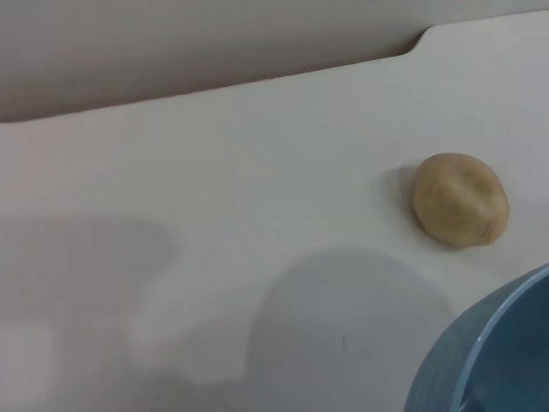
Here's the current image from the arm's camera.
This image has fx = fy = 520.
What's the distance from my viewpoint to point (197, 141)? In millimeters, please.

Roughly 324 mm.

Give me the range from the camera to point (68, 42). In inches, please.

Close to 11.4 in.

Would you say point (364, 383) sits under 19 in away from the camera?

yes

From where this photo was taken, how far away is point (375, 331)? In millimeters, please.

The camera is 300 mm from point (375, 331).

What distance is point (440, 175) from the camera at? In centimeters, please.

Close to 32.7 cm.

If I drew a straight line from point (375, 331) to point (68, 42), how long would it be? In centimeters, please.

Around 23.6 cm, point to point.

